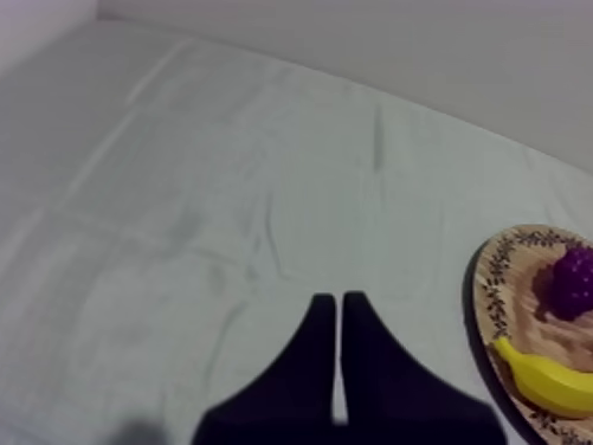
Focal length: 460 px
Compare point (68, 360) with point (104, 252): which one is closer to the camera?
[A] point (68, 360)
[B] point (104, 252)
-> A
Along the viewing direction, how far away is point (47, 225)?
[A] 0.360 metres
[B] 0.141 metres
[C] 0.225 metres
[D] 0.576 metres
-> A
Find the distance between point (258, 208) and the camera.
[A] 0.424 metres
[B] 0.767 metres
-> A
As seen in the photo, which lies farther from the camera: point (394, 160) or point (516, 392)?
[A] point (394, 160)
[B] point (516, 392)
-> A
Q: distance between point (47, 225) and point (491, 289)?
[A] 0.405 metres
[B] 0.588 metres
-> A
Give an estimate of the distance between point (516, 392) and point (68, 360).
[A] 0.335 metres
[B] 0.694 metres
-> A
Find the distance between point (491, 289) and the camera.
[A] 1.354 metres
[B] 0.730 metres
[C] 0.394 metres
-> C
